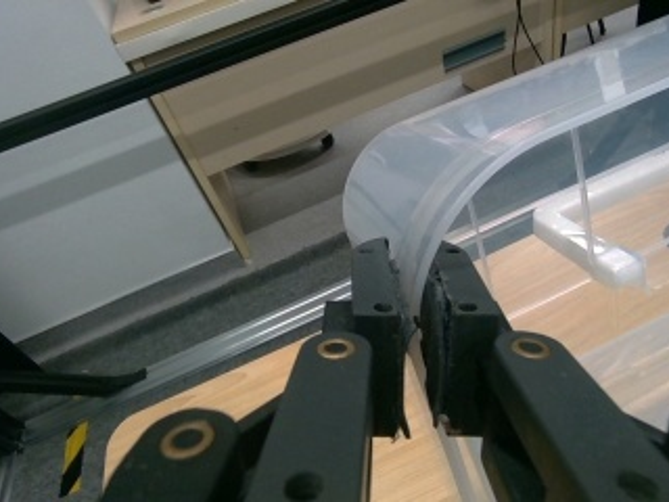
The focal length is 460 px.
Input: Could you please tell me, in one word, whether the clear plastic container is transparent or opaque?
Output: Transparent
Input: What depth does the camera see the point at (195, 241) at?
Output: 1.41 m.
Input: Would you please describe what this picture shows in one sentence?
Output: A black two-fingered gripper is positioned at the edge of a clear plastic container above a wood-look surface, with pale office-style furniture and a grey floor in the background.
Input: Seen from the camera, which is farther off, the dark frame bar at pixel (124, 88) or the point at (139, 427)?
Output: The dark frame bar at pixel (124, 88).
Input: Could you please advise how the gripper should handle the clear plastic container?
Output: Grip its rim firmly but gently, and move it slowly so the thin plastic doesn't bend or slip.
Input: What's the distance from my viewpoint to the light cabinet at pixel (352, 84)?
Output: 1.31 m.
